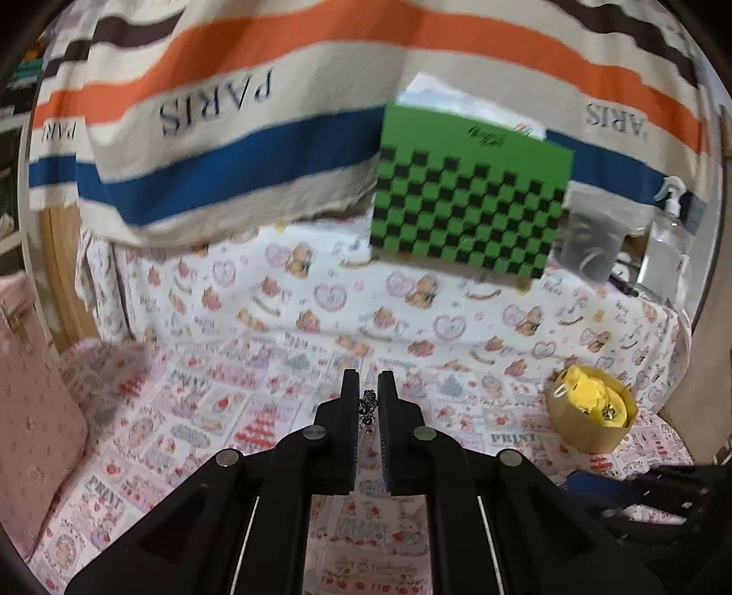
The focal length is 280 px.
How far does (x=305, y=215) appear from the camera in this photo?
0.293m

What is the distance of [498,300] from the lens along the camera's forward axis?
27.6 centimetres

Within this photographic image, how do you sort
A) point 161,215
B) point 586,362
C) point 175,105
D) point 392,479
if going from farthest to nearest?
point 586,362 > point 161,215 > point 175,105 > point 392,479

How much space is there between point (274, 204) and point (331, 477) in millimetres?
268

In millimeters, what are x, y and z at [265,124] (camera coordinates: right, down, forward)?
(-94, -172, 215)

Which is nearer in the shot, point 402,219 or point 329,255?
point 402,219

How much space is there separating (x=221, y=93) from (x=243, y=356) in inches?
11.52

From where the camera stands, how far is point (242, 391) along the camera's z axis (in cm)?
25.6

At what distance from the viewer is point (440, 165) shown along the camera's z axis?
0.673 ft

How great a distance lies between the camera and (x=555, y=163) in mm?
182

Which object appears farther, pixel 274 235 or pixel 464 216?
pixel 274 235

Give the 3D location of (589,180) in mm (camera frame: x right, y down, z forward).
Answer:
(325, -182, 279)

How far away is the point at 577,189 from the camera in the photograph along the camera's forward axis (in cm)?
28.8

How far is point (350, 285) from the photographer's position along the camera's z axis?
11.45 inches

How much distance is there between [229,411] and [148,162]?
0.264m

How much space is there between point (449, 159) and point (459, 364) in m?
0.234

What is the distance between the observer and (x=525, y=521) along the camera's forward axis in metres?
0.041
